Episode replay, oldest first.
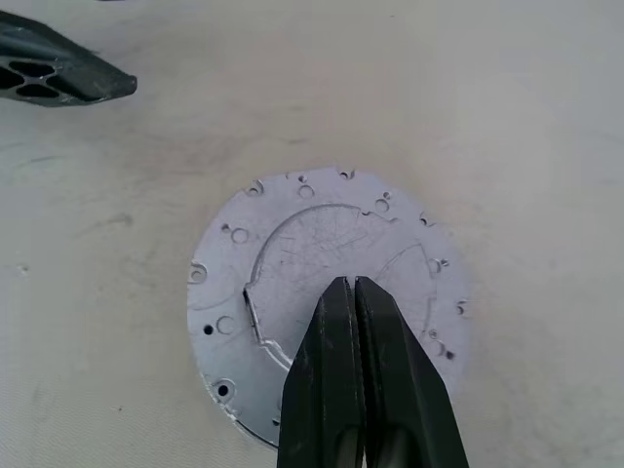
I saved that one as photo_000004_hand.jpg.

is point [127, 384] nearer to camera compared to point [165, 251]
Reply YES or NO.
YES.
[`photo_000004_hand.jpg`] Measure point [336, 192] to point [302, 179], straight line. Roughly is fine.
1 centimeter.
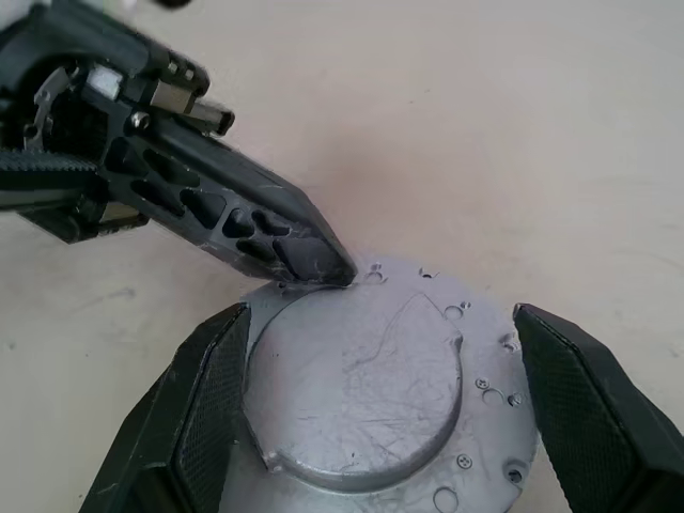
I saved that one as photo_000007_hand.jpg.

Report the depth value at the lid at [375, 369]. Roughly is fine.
10 centimeters.
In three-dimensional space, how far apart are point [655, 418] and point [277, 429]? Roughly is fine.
7 centimeters.
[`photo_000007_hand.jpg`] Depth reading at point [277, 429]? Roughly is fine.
9 centimeters.
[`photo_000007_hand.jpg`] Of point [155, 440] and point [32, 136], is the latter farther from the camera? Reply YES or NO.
YES.
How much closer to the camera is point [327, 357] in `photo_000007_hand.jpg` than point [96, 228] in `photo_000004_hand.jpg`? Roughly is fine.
7 centimeters.
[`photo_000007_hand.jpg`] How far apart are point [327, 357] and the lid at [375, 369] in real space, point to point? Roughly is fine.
1 centimeter.
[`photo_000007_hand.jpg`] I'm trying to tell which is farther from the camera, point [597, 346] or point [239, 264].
Point [239, 264].
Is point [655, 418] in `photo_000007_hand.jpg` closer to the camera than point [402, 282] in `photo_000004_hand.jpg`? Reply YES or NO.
YES.
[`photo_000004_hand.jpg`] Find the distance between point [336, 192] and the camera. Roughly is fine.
12 centimeters.
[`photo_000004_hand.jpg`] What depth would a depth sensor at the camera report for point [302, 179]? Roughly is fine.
12 centimeters.
